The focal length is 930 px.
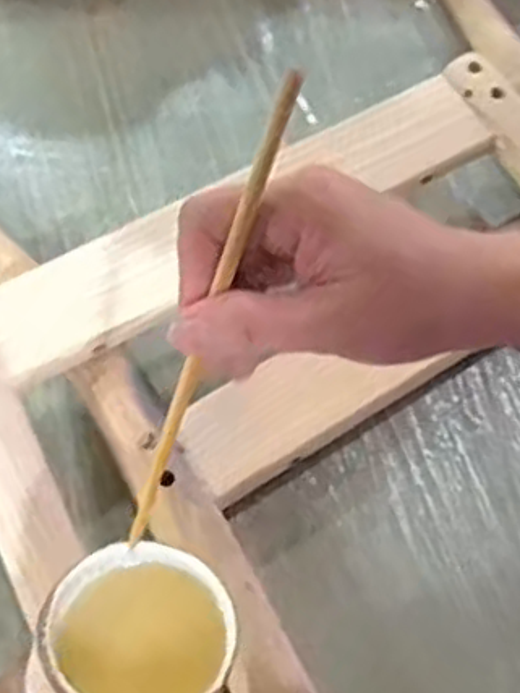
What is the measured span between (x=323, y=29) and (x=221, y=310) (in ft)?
1.489

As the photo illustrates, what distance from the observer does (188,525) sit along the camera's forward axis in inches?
19.72

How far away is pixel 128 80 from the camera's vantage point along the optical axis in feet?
2.291

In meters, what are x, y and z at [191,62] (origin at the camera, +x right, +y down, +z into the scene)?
(-0.049, -0.211, 0.699)

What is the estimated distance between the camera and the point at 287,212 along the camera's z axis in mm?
305

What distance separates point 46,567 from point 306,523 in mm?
143

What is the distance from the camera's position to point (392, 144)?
1.933 ft

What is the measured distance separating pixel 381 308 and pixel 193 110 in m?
0.415

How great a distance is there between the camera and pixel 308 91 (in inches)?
26.91

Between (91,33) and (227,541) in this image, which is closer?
(227,541)

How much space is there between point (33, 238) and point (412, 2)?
13.53 inches

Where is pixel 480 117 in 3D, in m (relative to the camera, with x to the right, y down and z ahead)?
(0.140, -0.146, 0.574)

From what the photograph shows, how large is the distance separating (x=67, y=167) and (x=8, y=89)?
0.086 metres

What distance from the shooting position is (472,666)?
0.497 meters

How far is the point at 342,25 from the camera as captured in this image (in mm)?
705

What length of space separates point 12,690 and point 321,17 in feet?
1.685

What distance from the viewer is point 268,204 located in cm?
30.7

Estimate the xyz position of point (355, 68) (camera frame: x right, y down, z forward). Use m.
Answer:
(0.072, -0.208, 0.688)

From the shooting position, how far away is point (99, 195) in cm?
65.1
